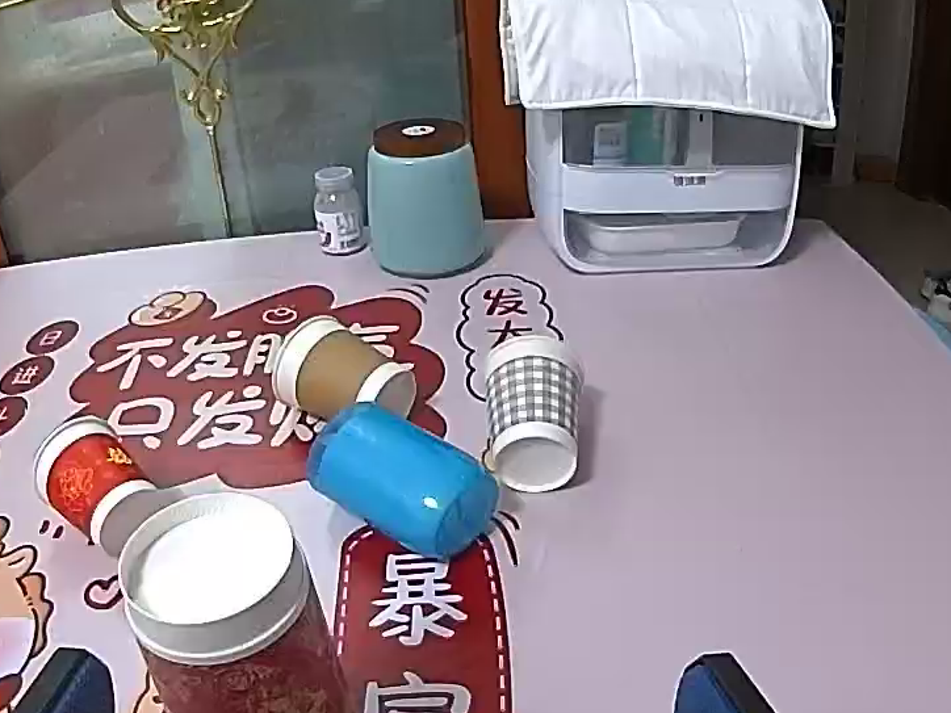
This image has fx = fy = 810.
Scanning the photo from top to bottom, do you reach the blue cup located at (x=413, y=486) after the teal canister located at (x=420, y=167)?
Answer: yes
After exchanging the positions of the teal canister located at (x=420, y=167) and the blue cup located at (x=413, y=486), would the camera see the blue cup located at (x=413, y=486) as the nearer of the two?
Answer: no
